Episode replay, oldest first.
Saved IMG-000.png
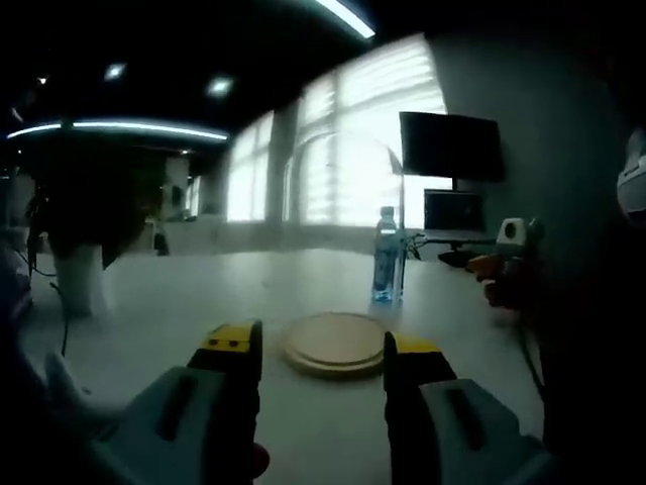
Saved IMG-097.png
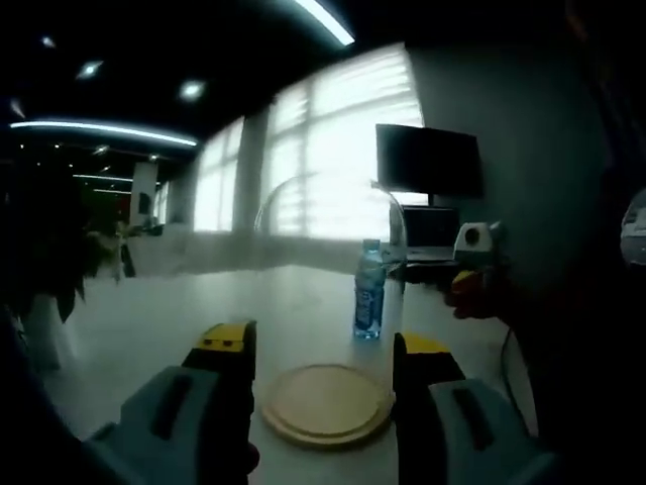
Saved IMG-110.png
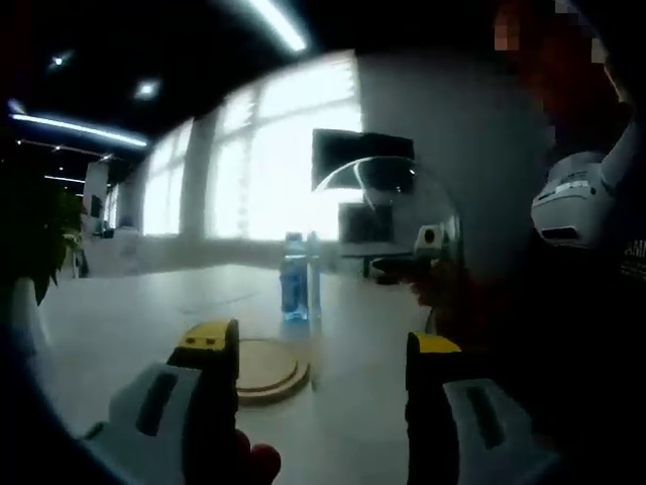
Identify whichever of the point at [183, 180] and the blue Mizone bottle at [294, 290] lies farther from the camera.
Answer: The point at [183, 180]
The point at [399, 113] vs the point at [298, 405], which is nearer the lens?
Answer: The point at [298, 405]
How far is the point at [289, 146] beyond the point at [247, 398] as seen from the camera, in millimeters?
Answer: Around 1619 millimetres
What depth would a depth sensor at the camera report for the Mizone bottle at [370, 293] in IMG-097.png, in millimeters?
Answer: Around 410 millimetres
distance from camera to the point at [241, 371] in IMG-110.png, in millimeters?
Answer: Around 238 millimetres
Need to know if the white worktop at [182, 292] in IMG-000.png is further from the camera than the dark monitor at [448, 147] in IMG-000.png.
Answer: Nope
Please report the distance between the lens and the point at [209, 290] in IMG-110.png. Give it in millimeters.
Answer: Around 676 millimetres
